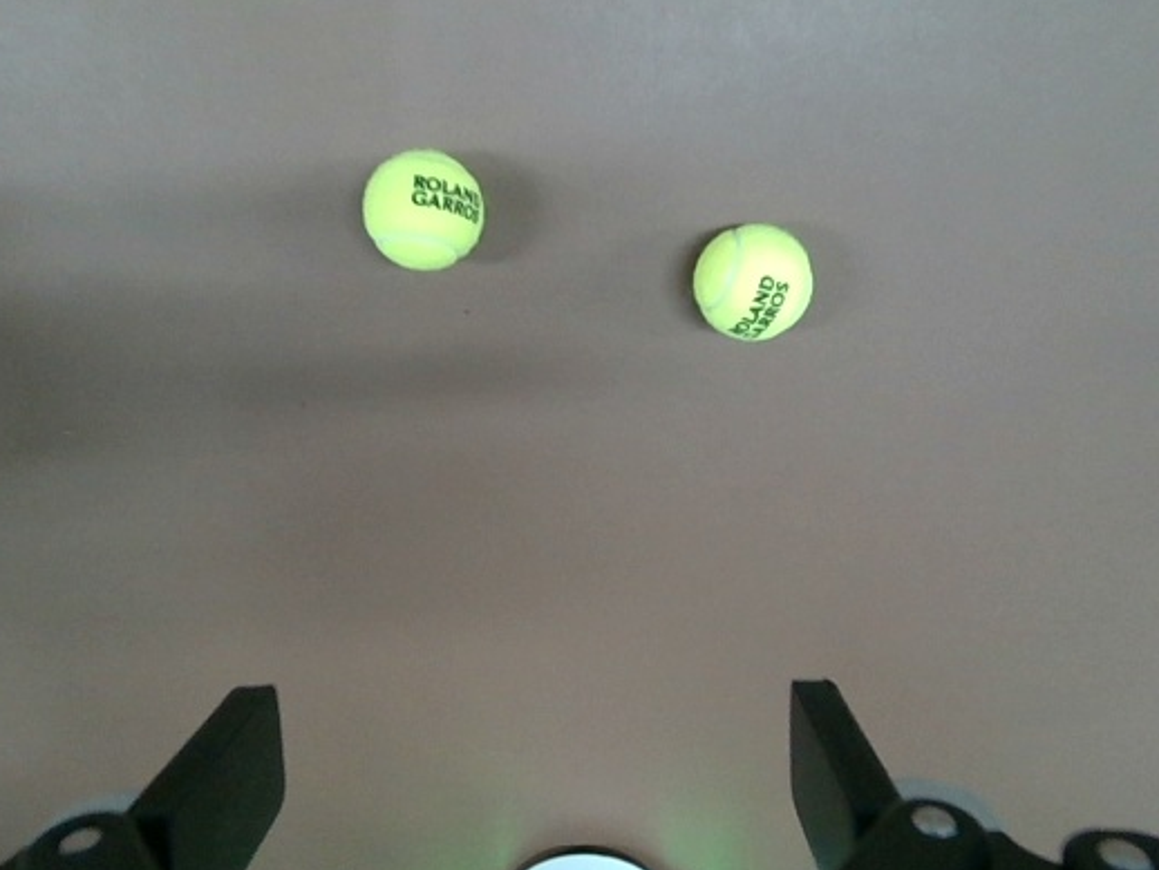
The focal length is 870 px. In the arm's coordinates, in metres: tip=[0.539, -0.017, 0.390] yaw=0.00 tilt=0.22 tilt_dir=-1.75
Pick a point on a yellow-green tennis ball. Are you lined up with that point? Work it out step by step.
Yellow-green tennis ball: at (421, 195)
Spot straight below the gripper: (595, 267)
Offset right in the picture ≈ -0.092 m
Offset up in the picture ≈ 0.053 m
Picture right, in the arm's axes = (cos(yaw), sin(yaw)) = (cos(0.00), sin(0.00)) = (1.000, 0.000)
Picture up, in the arm's axes = (-sin(yaw), cos(yaw)) = (0.000, 1.000)
Move = offset right × picture right + offset up × picture up = -0.092 × (1.000, 0.000) + 0.053 × (0.000, 1.000) = (-0.092, 0.053) m
Goal = tip + move = (0.539, -0.017) + (-0.092, 0.053) = (0.447, 0.036) m
Length of the move = √((-0.092)² + 0.053²) = 0.106 m
Lined up (within 0.02 m)? 0.106 ≥ 0.02, so no
